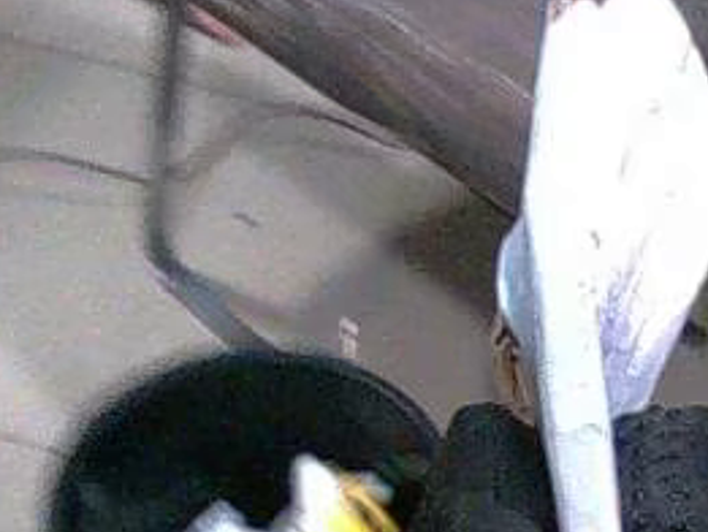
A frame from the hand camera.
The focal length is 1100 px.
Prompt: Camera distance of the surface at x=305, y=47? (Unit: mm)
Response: approx. 765 mm

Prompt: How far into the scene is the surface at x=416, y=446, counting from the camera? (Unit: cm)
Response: approx. 72.5 cm

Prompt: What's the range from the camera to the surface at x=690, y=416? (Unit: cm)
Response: approx. 8.6 cm

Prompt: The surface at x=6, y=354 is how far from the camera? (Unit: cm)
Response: approx. 104.6 cm

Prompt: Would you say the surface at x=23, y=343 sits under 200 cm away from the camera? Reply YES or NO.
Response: YES

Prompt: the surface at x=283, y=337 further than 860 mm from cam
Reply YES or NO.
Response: YES

